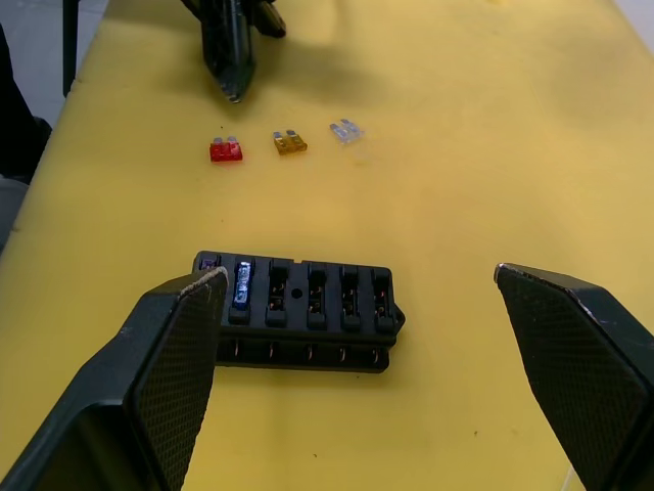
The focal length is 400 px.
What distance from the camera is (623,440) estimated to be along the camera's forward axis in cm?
6.1

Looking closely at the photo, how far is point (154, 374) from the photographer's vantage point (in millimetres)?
61

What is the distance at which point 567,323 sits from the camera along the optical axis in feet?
0.241

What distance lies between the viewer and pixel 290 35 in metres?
0.304

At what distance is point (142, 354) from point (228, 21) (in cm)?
23.9

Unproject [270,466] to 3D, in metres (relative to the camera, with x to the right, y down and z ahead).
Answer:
(-0.022, 0.089, 0.159)

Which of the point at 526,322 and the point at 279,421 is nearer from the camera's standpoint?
the point at 526,322

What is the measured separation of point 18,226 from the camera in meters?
0.198

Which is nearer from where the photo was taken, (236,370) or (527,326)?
(527,326)

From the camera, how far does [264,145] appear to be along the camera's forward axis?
0.248m

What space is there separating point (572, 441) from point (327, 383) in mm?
121

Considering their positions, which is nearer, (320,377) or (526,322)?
(526,322)

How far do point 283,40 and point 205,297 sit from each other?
27.1 centimetres

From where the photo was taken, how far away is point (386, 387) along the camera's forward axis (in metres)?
0.186

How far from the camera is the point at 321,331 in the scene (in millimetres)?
164

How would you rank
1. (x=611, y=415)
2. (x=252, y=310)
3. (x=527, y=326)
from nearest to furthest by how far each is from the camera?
(x=611, y=415) < (x=527, y=326) < (x=252, y=310)

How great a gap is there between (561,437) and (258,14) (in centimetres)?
30.4

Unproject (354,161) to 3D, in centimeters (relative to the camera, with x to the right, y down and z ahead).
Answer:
(1.8, -5.4, 25.4)

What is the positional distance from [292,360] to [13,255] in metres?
0.145

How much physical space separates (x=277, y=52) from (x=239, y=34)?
5.2 centimetres

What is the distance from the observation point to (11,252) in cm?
19.0

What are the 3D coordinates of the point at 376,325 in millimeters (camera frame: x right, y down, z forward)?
(21, 34, 169)

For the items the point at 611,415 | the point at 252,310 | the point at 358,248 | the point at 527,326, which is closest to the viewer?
the point at 611,415
